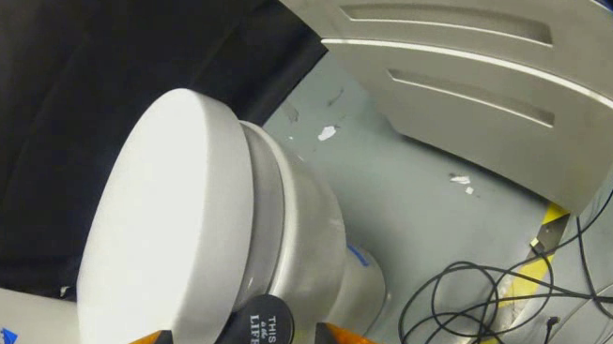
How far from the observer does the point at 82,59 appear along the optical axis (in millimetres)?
580

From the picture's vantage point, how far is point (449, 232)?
52.2cm

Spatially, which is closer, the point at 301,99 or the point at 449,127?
the point at 449,127

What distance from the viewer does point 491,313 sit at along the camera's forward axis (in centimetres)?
40.3

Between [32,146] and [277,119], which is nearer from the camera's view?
[32,146]

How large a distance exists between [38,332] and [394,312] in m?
0.63

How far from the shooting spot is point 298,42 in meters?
0.90

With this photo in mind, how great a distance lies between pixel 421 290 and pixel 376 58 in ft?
1.45

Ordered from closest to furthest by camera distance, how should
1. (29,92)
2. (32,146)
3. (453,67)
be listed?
(453,67), (29,92), (32,146)

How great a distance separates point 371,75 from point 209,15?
0.56 m

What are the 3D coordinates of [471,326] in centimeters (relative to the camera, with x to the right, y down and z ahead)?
(30.7, 28.1, 41.2)

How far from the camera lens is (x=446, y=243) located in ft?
1.70

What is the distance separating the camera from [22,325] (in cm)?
25.5

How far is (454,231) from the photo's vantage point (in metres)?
0.52

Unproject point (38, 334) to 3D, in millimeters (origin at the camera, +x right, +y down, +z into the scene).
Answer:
(-392, 271, 263)

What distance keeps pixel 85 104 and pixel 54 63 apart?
167 millimetres

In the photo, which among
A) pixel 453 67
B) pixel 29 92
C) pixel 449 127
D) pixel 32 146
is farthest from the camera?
pixel 32 146

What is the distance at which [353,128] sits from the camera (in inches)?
29.38

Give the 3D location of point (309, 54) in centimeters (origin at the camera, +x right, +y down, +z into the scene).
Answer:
(2.6, -42.7, 91.4)

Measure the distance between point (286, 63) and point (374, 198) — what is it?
0.57 m

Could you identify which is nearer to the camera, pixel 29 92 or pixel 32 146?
pixel 29 92

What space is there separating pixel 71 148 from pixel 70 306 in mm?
545

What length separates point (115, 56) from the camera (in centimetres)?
63.2
